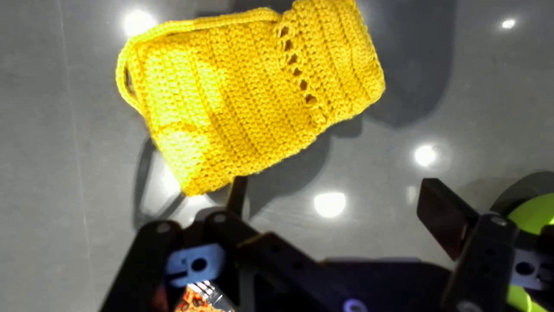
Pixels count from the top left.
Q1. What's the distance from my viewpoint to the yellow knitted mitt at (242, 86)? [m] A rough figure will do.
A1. 0.35

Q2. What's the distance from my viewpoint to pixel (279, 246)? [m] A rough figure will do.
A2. 0.09

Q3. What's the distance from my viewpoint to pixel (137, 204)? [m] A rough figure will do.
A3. 0.36

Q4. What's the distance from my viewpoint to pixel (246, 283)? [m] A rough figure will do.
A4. 0.10

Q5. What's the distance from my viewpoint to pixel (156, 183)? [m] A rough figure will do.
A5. 0.36

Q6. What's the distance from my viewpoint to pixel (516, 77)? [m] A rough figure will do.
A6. 0.44

